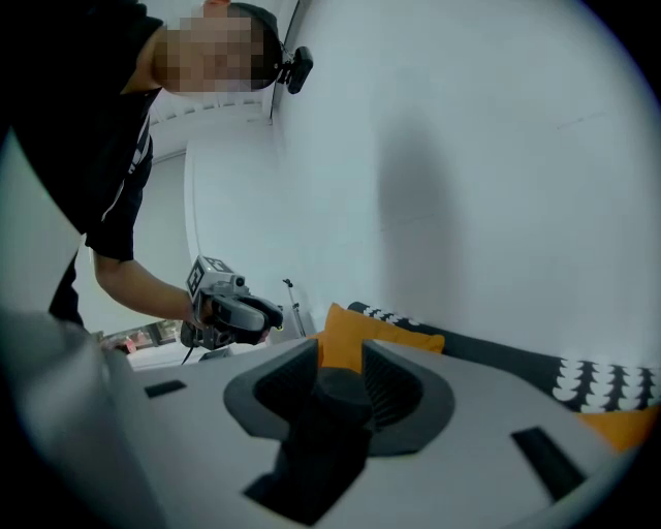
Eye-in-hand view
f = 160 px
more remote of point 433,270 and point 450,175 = point 433,270
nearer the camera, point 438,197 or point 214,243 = point 438,197
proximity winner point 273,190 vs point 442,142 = point 442,142
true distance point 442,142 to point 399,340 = 451 mm
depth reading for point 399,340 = 325 mm
